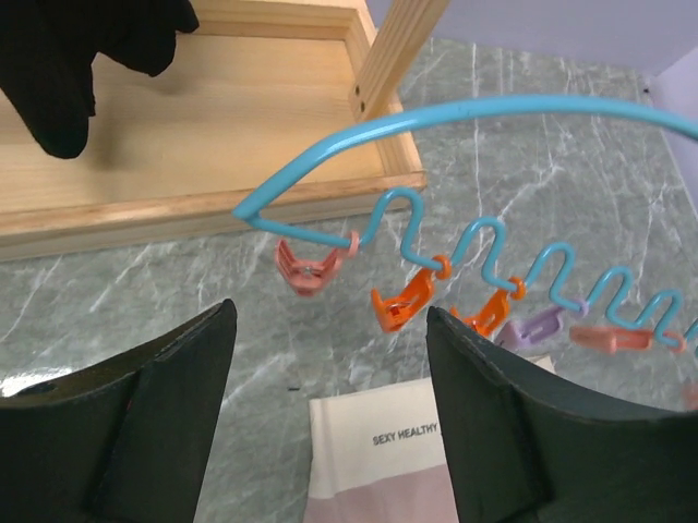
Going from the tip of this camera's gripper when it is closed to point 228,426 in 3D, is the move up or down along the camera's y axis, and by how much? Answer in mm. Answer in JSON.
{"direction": "down", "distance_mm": 114}

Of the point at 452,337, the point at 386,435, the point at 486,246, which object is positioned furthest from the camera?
the point at 486,246

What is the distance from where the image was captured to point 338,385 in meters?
0.384

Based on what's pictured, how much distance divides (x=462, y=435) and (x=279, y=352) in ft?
0.947

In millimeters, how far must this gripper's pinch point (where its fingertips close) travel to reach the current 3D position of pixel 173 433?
65

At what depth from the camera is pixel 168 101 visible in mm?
412

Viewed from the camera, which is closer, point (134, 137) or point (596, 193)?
point (134, 137)

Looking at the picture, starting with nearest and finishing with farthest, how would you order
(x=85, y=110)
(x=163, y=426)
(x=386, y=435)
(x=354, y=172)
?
(x=163, y=426) → (x=85, y=110) → (x=386, y=435) → (x=354, y=172)

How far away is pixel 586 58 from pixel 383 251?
0.512 metres

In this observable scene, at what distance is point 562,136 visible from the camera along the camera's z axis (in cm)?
59.2

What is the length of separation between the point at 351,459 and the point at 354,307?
134mm

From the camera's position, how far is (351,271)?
423 millimetres

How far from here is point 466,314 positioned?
1.479 feet

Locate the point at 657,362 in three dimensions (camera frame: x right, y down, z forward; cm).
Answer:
(38.0, 12.0, 51.8)

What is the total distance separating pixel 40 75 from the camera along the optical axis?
23.0cm

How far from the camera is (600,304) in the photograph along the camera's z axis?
51.7 centimetres

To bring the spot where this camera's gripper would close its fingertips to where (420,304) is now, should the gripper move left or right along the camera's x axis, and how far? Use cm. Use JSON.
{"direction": "right", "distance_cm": 4.6}

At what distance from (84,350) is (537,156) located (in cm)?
55.4

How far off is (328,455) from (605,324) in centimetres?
37.1

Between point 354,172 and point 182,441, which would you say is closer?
point 182,441

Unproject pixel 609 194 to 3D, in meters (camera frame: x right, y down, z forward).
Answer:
(0.362, -0.097, 0.586)

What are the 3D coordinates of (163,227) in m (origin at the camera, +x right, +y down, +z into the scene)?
(-0.151, -0.030, 0.349)

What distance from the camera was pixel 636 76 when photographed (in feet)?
2.300

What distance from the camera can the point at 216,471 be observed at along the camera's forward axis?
0.332 metres

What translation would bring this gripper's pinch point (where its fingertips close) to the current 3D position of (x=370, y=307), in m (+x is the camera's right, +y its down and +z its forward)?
(0.028, 0.025, 0.268)

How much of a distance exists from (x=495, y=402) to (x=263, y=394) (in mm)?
308

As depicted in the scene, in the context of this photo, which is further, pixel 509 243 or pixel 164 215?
pixel 509 243
